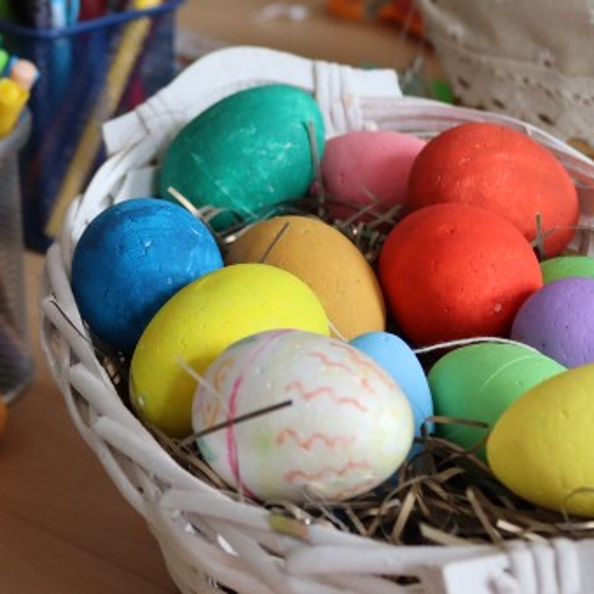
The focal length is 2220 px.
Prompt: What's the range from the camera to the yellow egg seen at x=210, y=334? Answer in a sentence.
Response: From where the picture was taken, the yellow egg seen at x=210, y=334 is about 62.8 cm away.

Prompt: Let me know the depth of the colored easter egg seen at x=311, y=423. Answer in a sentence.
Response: Looking through the camera, the colored easter egg seen at x=311, y=423 is about 58.0 cm away.

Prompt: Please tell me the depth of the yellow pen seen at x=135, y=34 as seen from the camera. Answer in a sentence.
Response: The distance between the lens and the yellow pen seen at x=135, y=34 is 91.3 cm.

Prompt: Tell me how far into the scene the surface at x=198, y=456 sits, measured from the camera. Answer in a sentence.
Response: The depth of the surface at x=198, y=456 is 61.5 cm.

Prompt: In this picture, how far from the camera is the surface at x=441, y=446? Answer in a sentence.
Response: From where the picture was taken, the surface at x=441, y=446 is about 61.5 cm away.

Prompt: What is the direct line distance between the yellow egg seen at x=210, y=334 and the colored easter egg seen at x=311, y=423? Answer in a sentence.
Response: As the crow flies, the yellow egg seen at x=210, y=334 to the colored easter egg seen at x=311, y=423 is 5.7 cm.

